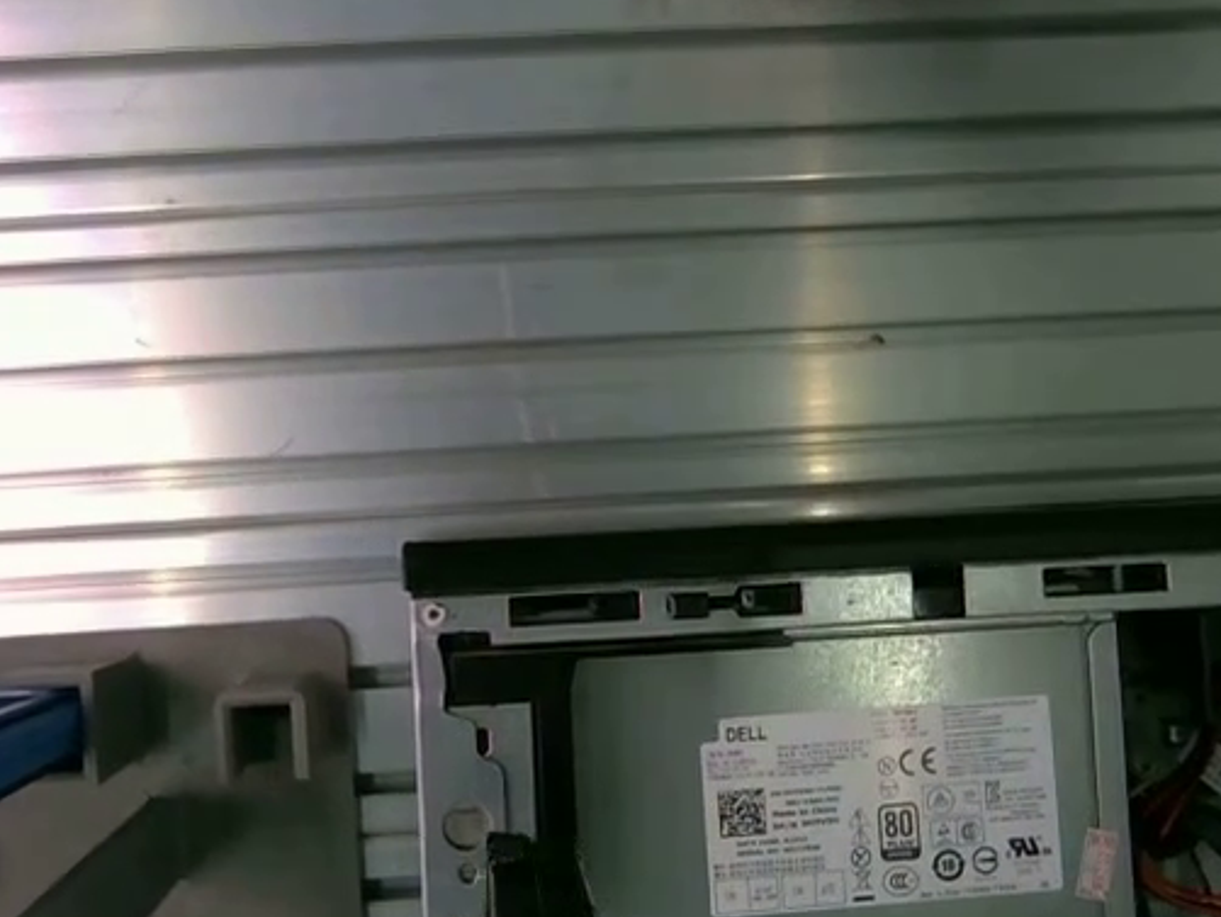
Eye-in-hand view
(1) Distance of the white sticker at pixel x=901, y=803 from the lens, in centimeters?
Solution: 20.6 cm
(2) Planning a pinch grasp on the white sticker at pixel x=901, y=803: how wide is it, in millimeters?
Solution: 42 mm
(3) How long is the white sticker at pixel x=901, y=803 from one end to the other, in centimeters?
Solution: 7.6 cm
